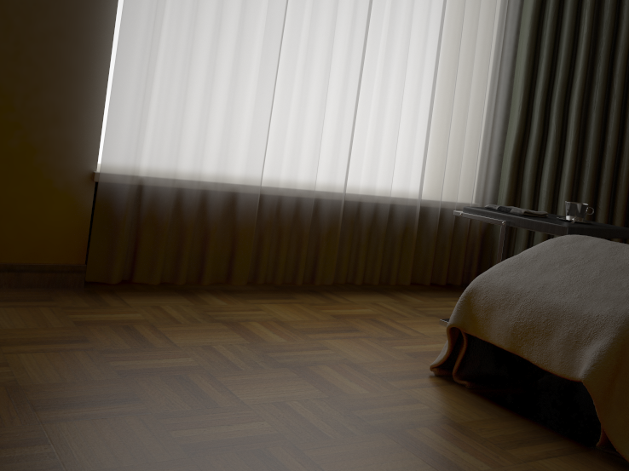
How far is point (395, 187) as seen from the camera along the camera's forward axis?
380 cm

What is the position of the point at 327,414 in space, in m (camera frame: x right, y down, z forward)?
(0.04, 0.48, 2.09)

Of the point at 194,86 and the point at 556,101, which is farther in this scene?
the point at 556,101

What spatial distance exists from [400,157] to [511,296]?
5.33 ft

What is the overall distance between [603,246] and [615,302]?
0.42 metres

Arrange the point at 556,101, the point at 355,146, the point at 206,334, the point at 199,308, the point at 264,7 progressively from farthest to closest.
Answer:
the point at 556,101
the point at 355,146
the point at 264,7
the point at 199,308
the point at 206,334

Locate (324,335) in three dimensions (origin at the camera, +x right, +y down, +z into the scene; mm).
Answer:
(39, 369, 2884)

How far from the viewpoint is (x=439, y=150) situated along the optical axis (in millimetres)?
3882

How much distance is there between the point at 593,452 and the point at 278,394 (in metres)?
0.86

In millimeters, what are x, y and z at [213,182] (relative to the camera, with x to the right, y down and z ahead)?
(-435, -230, 3272)

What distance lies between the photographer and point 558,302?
7.02 ft

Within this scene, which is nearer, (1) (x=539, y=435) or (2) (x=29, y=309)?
(1) (x=539, y=435)

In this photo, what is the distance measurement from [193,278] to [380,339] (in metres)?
0.90

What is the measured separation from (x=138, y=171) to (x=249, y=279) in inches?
28.7

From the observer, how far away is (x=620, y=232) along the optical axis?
309 cm

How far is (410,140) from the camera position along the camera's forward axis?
3.74 metres

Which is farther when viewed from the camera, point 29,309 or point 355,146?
point 355,146

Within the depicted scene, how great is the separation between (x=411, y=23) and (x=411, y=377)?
1884 millimetres

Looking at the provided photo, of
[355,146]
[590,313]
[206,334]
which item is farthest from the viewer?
[355,146]

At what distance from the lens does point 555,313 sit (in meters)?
2.12

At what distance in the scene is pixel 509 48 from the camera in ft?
13.1

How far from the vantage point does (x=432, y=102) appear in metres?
3.77

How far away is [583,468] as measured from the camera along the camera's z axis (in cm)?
192
